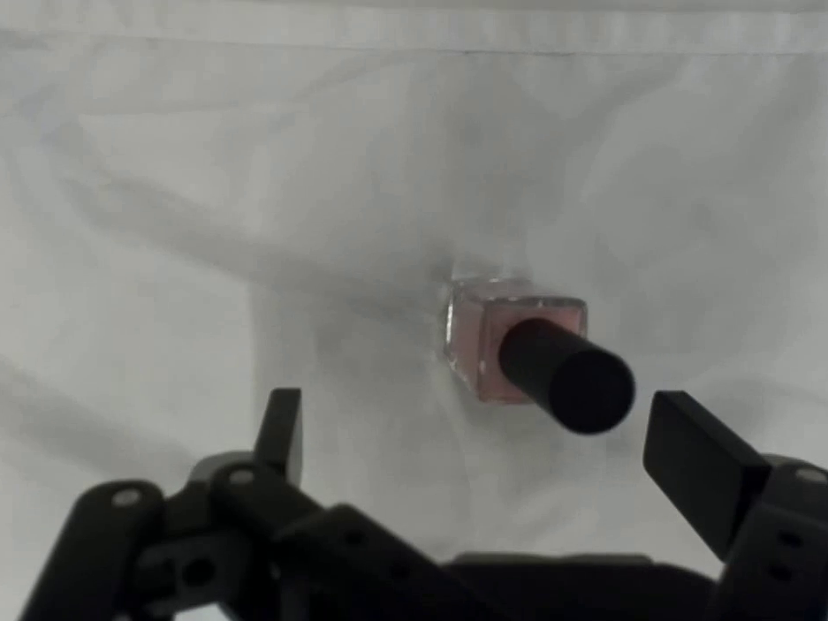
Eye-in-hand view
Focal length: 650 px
distance from the black cap located at column 569, row 374 to the white cloth located at column 145, row 201 (centimetres) = 13.1
the black cap located at column 569, row 374 est. width (centimetres) = 1.7
deeper of the white cloth located at column 145, row 201 and the black cap located at column 569, row 374 = white cloth
